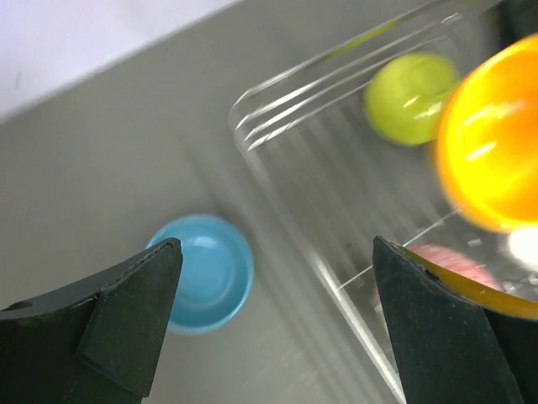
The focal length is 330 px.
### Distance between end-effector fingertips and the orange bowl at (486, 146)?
16.9 centimeters

